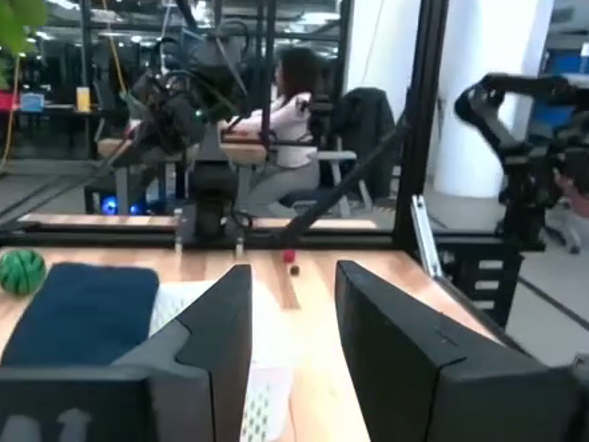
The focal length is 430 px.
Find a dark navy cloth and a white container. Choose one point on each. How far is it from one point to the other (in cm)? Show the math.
Dark navy cloth: at (82, 326), depth ≈ 36.7 cm
White container: at (271, 415), depth ≈ 34.9 cm
Difference across the image ≈ 17.4 cm
Depth difference = 36.7 − 34.9 = 1.8 cm
Straight-line distance = √(difference across the image² + depth difference²) = √(17.4² + 1.8²) = 17.5 cm
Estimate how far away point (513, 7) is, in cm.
411.1
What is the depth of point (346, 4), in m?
4.28
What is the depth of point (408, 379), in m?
0.07
